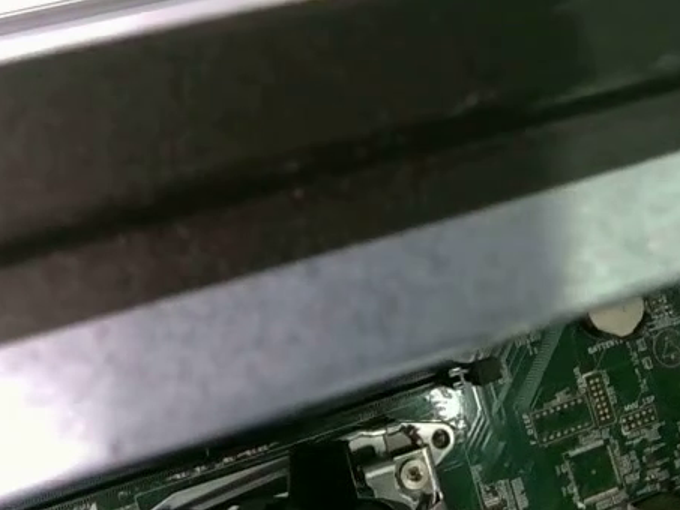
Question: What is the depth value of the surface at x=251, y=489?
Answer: 169 mm

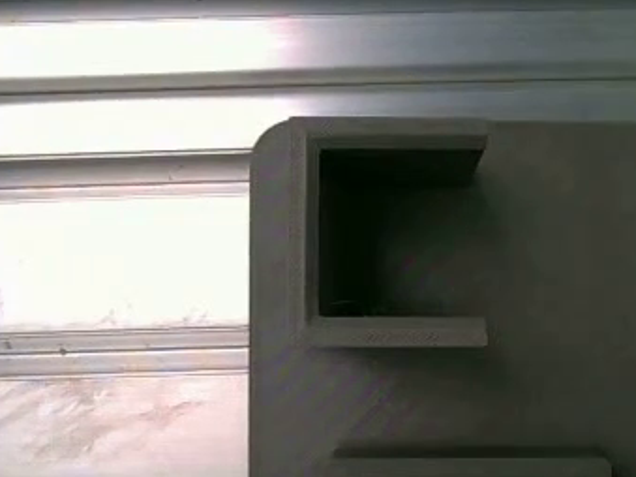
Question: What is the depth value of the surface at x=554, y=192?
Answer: 159 mm

